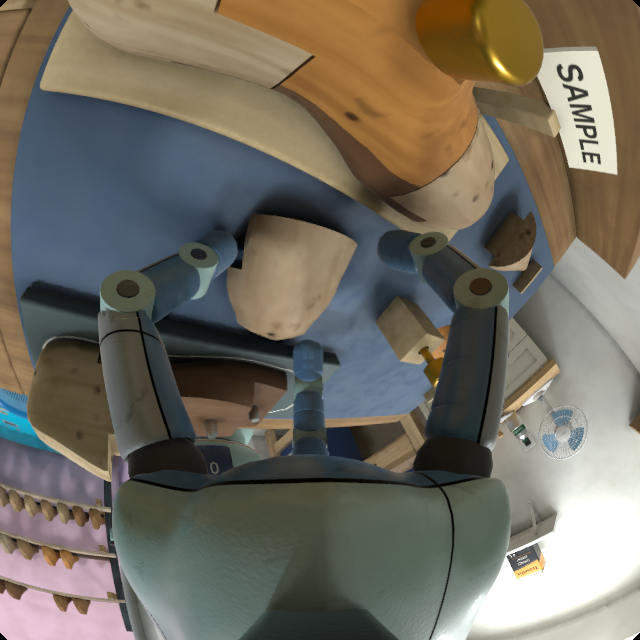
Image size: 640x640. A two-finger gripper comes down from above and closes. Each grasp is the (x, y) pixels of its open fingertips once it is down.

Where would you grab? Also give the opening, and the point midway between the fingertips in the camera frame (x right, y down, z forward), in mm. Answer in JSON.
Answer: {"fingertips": [[213, 301], [368, 237]], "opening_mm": 90, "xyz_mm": [-15, -27, 138]}

